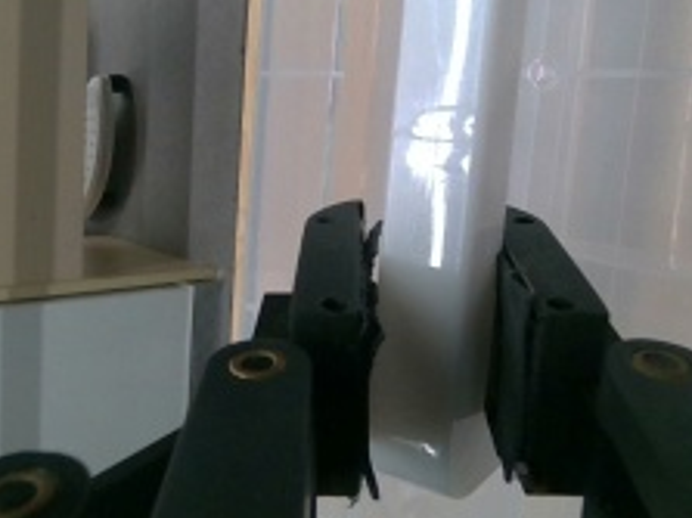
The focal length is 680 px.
Question: What's the camera's distance to point x=51, y=88 (metres)?
Answer: 1.30 m

Question: Judging from the image, how far is point x=209, y=296 from point x=423, y=32 (metres)?
Answer: 1.54 m

Question: More than 0.6 m between the camera and point x=69, y=206?
Answer: Yep

Question: Estimate the distance between the camera and point x=209, y=296. Give it in metres.
Answer: 1.59 m

Question: Estimate the distance between the camera and point x=482, y=153. Give it in metres.
Answer: 0.09 m

